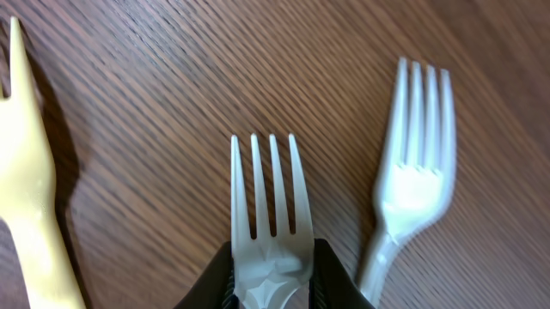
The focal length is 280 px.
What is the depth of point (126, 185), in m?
0.092
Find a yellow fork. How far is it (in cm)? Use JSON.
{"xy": [27, 171], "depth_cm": 7.6}
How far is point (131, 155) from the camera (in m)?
0.090
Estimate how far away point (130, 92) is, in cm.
8.7
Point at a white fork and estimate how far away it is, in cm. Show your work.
Pixel: (415, 180)
Edges: (377, 179), (451, 194)
Apparent span = sqrt((451 - 377)^2 + (194 - 179)^2) = 76 px
Actual span ≈ 2.8 cm
Distance = focal length * actual span / apparent span = 280 * 2.8 / 76 = 10.3 cm
